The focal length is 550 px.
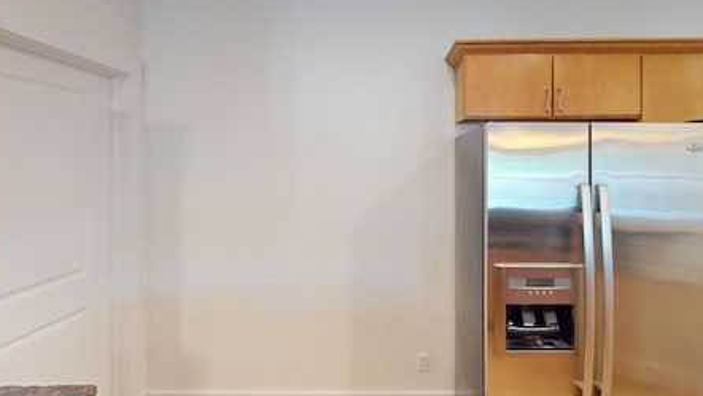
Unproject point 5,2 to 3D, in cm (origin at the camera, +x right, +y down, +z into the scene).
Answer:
(-133, -76, 224)

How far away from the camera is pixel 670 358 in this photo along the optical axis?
222 centimetres

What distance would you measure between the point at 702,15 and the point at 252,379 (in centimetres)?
354

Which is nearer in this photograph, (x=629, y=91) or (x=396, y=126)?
(x=629, y=91)

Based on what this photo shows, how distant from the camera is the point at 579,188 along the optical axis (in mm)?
2228

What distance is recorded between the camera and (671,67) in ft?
8.74

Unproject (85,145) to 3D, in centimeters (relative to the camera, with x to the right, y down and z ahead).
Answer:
(-138, -27, 297)

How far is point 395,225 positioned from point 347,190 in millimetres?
363

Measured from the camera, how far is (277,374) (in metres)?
3.38

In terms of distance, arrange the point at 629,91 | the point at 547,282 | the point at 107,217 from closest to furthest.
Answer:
the point at 547,282 → the point at 629,91 → the point at 107,217

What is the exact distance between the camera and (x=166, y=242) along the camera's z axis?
11.2ft

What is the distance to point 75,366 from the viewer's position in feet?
9.46

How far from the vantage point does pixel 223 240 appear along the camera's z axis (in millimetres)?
3404

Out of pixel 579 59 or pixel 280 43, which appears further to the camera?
pixel 280 43

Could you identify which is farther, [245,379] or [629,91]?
[245,379]

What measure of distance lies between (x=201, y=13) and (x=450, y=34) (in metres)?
1.51

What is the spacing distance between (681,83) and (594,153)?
87 centimetres

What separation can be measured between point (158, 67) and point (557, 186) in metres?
2.46

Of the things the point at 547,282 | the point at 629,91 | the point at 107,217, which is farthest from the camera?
the point at 107,217

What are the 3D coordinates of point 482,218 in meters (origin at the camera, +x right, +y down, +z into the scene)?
(0.58, 0.09, 2.35)

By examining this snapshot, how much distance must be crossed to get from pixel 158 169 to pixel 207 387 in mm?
1367

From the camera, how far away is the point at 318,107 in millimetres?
3372

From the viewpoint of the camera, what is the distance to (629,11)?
3236 millimetres
